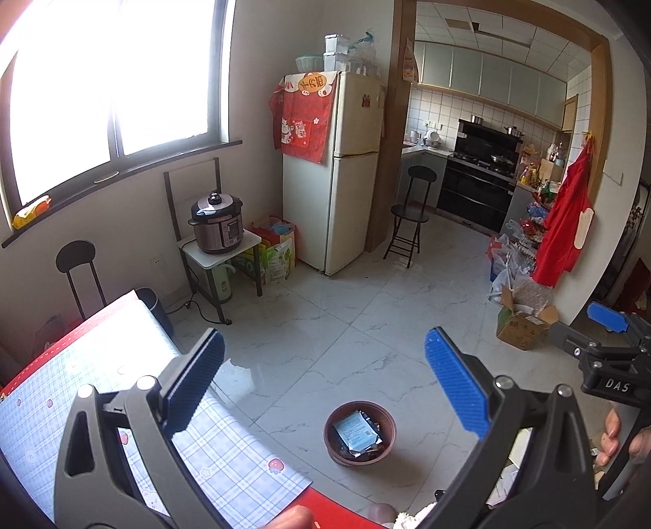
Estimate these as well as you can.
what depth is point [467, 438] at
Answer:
0.84 meters
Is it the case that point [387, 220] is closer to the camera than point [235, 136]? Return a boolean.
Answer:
false
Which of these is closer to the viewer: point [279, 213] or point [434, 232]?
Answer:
point [279, 213]
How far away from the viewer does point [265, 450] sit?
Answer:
0.30 meters
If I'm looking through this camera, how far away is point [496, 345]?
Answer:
1.32 meters
